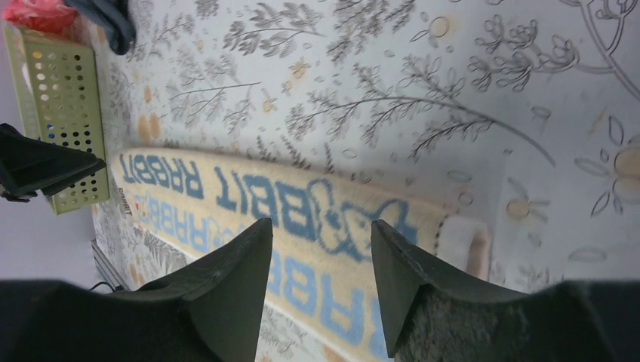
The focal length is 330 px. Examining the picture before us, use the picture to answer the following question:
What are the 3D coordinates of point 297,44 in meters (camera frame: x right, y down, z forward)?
(-0.016, -0.092, 0.212)

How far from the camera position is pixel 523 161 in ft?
0.449

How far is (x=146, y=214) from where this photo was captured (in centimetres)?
44.6

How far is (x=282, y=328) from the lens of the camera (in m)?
0.286

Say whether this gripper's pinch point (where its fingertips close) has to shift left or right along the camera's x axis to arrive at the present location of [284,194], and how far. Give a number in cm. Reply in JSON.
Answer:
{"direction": "left", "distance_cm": 2.6}

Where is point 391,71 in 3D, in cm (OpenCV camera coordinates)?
(3.6, -6.0, 17.1)

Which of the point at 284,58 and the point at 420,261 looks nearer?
the point at 420,261

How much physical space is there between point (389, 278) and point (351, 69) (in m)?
0.127

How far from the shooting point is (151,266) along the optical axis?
511 mm

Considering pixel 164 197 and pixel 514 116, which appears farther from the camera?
pixel 164 197

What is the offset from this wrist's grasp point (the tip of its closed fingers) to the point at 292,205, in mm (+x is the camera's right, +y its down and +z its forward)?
(-20, -3, 79)

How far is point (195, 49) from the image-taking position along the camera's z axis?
0.300 m

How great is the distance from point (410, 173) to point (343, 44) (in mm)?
84

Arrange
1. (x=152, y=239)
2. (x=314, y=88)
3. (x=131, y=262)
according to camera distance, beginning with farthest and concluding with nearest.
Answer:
(x=131, y=262), (x=152, y=239), (x=314, y=88)

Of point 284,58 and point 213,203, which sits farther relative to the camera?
point 213,203

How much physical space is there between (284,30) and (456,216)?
16.1 centimetres

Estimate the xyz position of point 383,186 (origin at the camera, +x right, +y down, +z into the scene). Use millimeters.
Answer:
(35, 1, 187)

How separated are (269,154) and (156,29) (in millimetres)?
218

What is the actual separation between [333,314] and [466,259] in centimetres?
11.1

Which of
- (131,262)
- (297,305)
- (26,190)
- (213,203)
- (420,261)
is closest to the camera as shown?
(420,261)

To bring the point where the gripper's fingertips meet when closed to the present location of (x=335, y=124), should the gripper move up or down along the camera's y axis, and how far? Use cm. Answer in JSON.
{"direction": "up", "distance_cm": 5.5}

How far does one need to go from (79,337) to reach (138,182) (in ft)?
1.478

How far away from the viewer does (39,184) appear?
0.364 m

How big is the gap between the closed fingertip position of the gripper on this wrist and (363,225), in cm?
4.8

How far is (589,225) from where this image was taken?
0.412 ft

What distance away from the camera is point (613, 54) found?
0.112 m

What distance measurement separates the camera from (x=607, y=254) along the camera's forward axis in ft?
0.405
